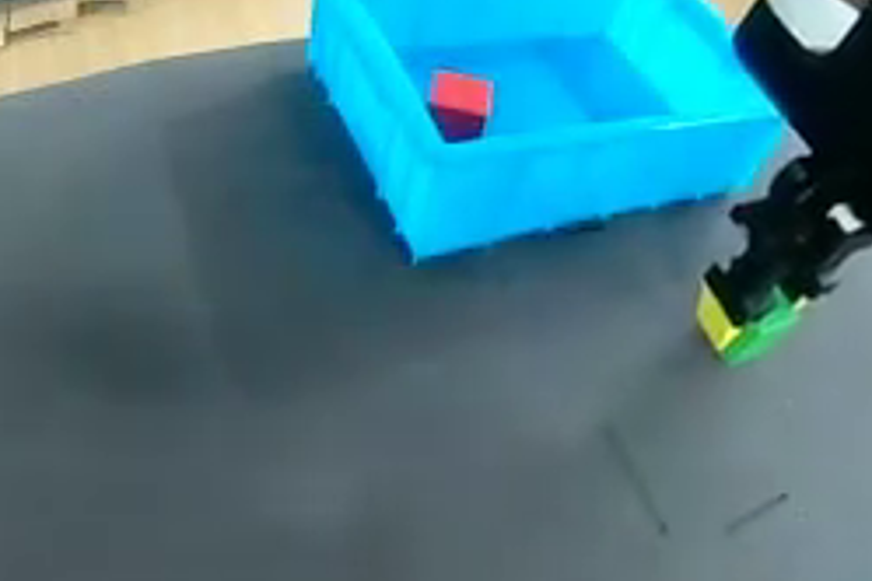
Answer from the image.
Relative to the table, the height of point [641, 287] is 0 cm.
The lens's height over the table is 26 cm.
